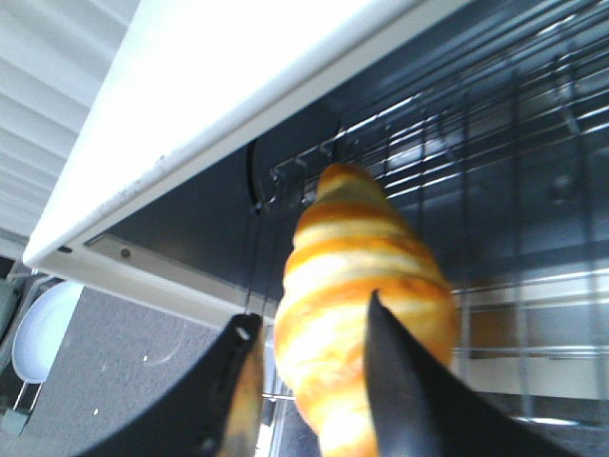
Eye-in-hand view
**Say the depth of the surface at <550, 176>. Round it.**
Depth: 9 in.

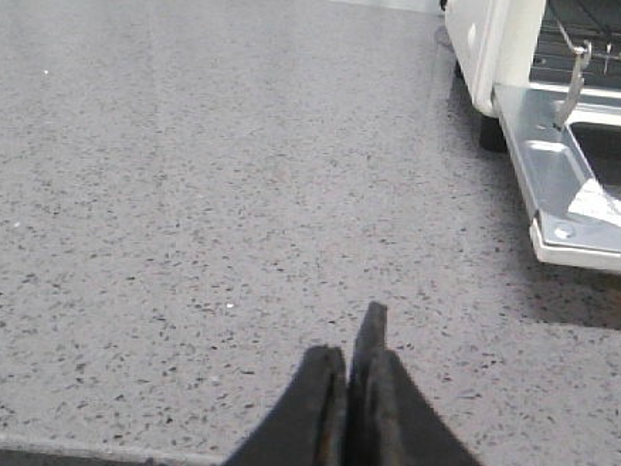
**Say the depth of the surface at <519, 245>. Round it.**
Depth: 12 in.

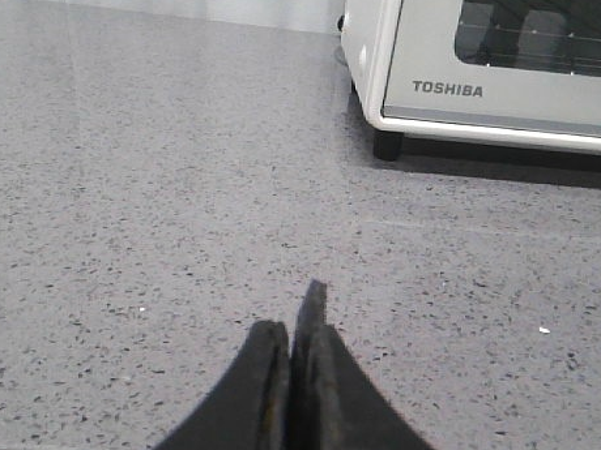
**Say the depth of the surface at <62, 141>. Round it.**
Depth: 15 in.

